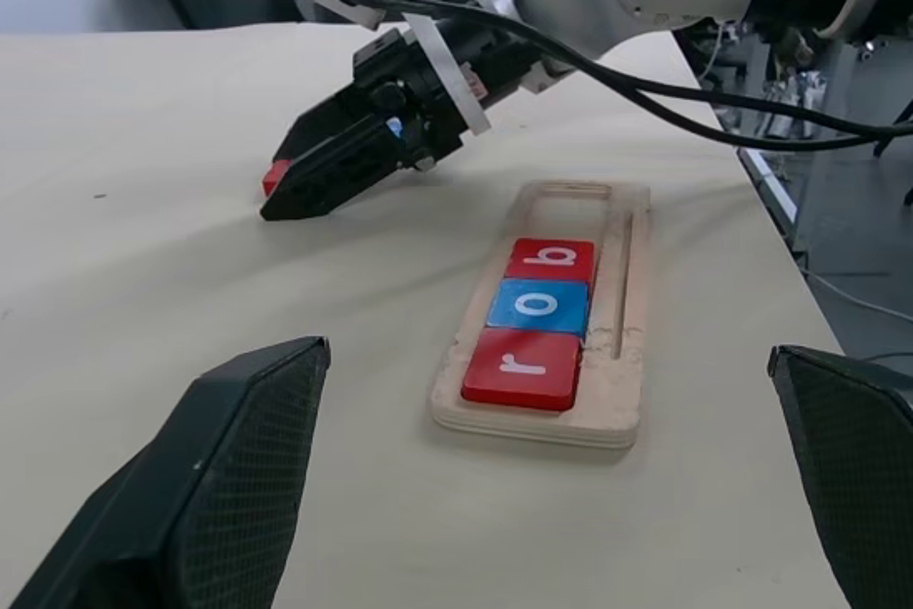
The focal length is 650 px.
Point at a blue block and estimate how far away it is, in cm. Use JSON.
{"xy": [554, 306], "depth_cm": 21.2}
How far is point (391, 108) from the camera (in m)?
0.286
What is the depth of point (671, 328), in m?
0.219
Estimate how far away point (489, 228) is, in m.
0.281
